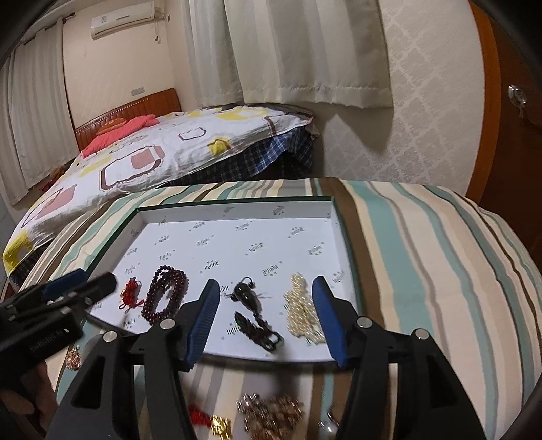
Query: Tell me the distance from the viewpoint to the point at <117, 176>.
Result: Maybe 22.3 inches.
Query: distance from camera to the point at <103, 303>?
Result: Around 8.0 inches.
Query: Estimate the camera's range to the point at <326, 229>.
Result: Looks like 10.7 inches.
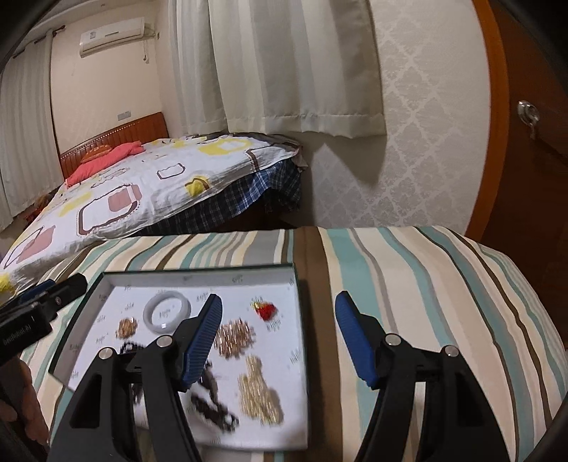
Query: Tell me the distance from the viewpoint to the point at <277, 337>.
Result: Maybe 8.8 inches.
Query: distance from camera to the point at <318, 81>?
Result: Around 22.3 inches.
Query: Estimate the camera's range to the point at <242, 293>.
Result: Looks like 11.0 inches.
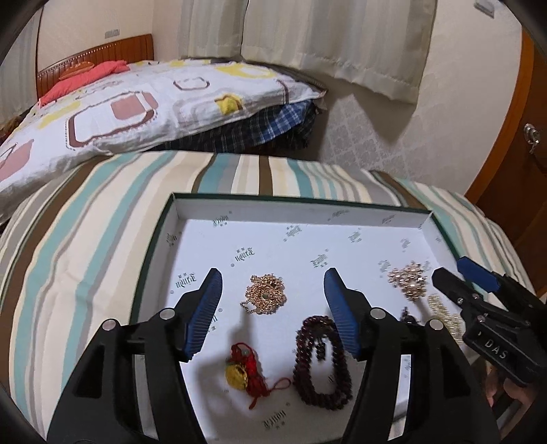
Query: Tell me the distance from the viewpoint to the point at <391, 356>.
Result: Maybe 1.9 inches.
Query: distance from camera to the point at <269, 369>?
Result: Around 5.0 inches.
Query: Estimate the camera's range to the point at <287, 390>.
Result: Looks like 4.5 inches.
